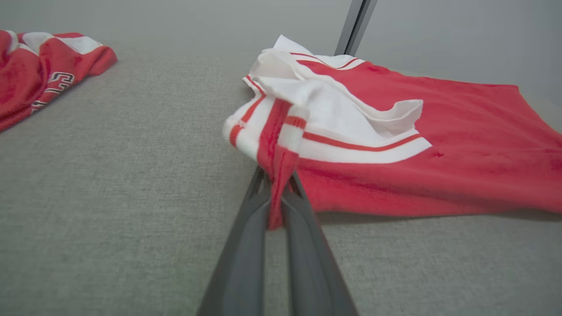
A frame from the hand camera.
From the camera's viewpoint, the farther of the spot at pixel 420,291 and the spot at pixel 449,22 is the spot at pixel 449,22.
The straight-line distance between the spot at pixel 422,25 and the spot at pixel 420,291 is 71.6 cm.
The spot at pixel 213,175 sits 14.7 cm from the camera.
From the spot at pixel 442,265 to the spot at pixel 146,286 it is 16.8 cm.
Between the spot at pixel 146,286 and the spot at pixel 442,265, the one that lies farther from the camera is the spot at pixel 442,265.
In camera coordinates, the spot at pixel 350,276 has a depth of 11.8 cm.
